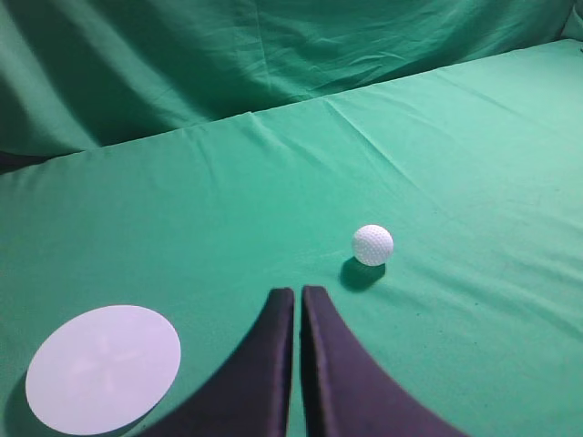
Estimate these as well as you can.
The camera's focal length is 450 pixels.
Q: Jaw opening for the ball located at column 373, row 245 in millimeters? Just the number.
A: 35
Q: Work out how far the white round plate located at column 107, row 364 is from the ball located at column 373, row 245. [millimeters] Just the number.
A: 231
Q: How much distance separates the camera from the white round plate located at column 107, row 364 in millimeters? Just the number.
A: 338
